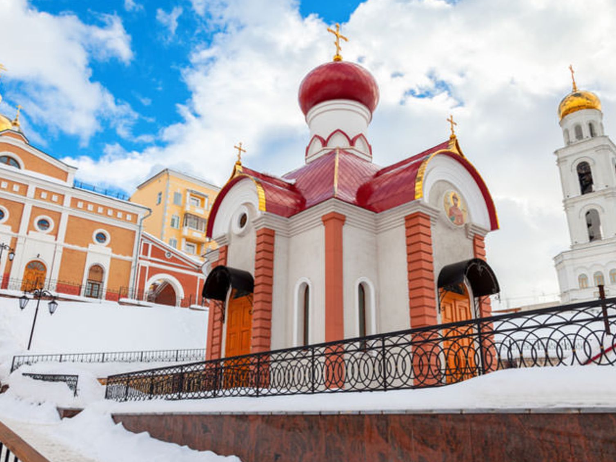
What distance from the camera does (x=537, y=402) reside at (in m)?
4.24

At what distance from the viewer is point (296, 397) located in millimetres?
6482

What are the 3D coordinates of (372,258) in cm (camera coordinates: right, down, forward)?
(149, 63, 1158)

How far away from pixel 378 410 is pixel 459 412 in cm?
97

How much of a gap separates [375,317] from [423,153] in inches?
191

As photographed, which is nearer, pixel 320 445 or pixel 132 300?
pixel 320 445

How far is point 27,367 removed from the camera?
14.0m

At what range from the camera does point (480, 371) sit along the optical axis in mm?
5532

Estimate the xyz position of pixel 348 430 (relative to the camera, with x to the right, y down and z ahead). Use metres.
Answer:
(0.46, 2.25, 5.58)

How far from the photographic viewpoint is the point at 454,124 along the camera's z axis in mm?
13431

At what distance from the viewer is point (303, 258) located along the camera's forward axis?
11692 mm

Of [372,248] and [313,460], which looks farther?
[372,248]

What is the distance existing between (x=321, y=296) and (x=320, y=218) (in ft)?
6.05

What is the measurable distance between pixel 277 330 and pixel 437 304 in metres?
3.62

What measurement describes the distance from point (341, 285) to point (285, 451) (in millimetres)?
4905

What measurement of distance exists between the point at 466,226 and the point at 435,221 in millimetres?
1400

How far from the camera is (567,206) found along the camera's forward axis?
119 feet

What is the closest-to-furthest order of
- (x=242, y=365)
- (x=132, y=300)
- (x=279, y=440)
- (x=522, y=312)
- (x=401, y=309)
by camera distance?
1. (x=522, y=312)
2. (x=279, y=440)
3. (x=242, y=365)
4. (x=401, y=309)
5. (x=132, y=300)

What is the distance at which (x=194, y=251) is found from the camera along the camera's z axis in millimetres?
42808

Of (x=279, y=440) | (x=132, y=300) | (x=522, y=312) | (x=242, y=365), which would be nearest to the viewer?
(x=522, y=312)

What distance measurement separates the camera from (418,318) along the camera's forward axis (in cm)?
1038

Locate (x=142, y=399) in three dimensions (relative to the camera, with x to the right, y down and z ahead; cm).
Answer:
(-373, 379, 1094)
